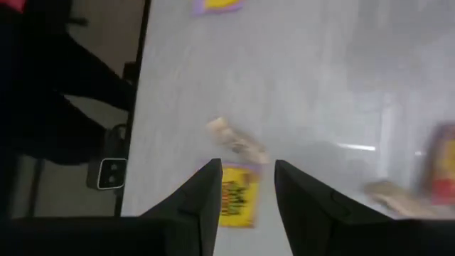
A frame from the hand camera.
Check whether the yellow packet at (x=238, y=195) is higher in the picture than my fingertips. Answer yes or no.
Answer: no
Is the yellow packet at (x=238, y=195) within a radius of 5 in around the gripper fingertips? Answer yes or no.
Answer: no
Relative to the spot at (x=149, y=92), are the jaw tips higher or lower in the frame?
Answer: lower
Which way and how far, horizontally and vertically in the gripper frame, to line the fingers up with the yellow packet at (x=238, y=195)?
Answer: right: 0.1 in / down: 4.4 in
